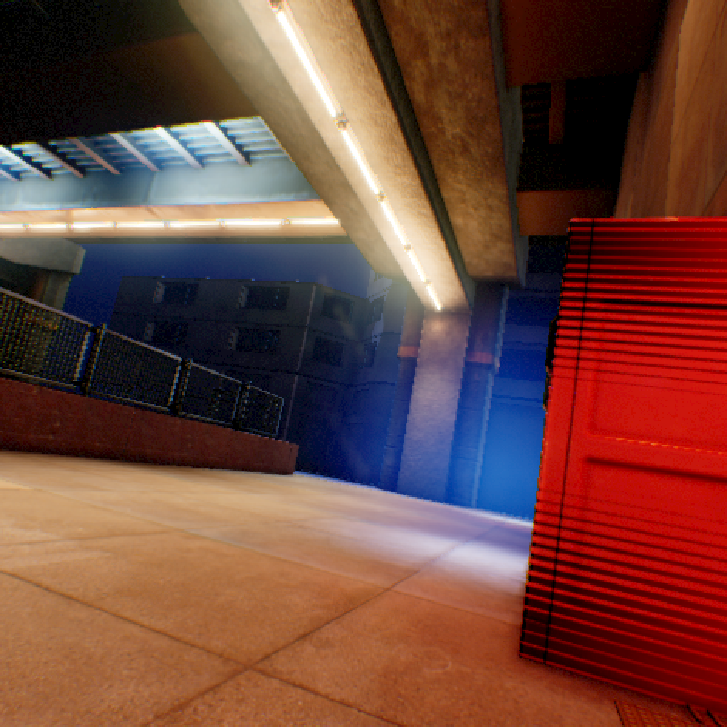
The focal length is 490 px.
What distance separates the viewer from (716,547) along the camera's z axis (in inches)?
77.4

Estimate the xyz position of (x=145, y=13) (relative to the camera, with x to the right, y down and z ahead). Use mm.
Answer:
(-4248, -6805, 9731)

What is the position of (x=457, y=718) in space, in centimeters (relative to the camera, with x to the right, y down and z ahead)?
(27, 104, 141)

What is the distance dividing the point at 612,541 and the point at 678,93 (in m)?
5.00

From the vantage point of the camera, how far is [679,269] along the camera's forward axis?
7.46ft

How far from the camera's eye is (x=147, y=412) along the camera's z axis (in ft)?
29.1

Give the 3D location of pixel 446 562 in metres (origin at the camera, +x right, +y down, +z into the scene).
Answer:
(0.70, 1.69, 4.14)

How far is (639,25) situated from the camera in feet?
24.7

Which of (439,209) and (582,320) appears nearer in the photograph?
(582,320)

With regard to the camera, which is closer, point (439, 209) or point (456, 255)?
point (439, 209)

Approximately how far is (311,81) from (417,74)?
5.62 ft

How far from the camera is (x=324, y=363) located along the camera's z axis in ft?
105

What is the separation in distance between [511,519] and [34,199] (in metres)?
20.0

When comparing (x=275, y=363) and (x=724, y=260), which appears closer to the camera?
(x=724, y=260)

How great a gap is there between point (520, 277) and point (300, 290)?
61.8 ft

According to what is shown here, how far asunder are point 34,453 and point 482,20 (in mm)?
8612

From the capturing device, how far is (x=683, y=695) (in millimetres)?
1879

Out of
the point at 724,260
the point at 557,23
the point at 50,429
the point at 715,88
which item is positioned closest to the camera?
the point at 724,260

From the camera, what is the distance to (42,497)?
3.58 meters

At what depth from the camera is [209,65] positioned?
9.70 metres

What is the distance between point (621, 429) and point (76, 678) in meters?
2.16

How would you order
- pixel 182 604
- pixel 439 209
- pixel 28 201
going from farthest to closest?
pixel 28 201, pixel 439 209, pixel 182 604

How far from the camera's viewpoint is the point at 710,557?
196 cm
